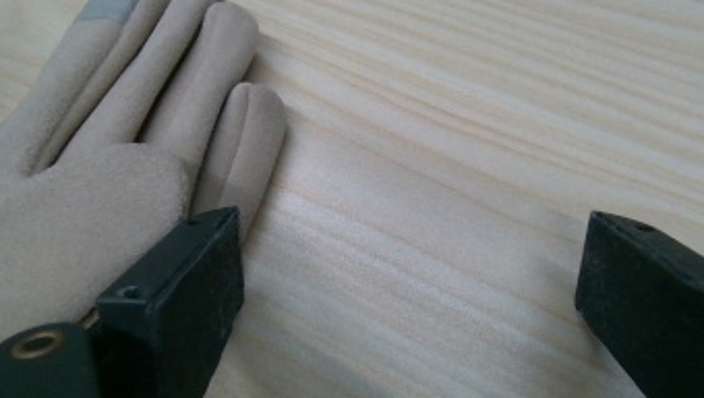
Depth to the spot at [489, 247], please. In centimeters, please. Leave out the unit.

11.0

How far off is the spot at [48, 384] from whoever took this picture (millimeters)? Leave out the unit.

50

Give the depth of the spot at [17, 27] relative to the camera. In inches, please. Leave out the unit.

6.0

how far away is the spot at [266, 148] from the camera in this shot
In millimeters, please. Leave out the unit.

116

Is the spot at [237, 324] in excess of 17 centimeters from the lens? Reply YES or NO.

NO

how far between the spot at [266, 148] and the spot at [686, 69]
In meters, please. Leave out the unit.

0.128

